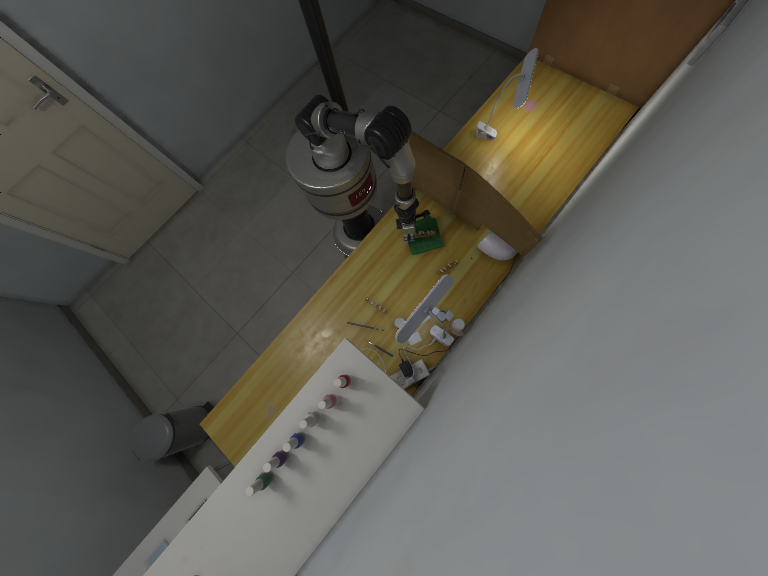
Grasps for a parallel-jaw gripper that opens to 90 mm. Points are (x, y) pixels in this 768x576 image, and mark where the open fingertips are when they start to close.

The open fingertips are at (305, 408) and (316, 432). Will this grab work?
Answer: Yes

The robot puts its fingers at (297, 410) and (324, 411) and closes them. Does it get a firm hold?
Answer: No

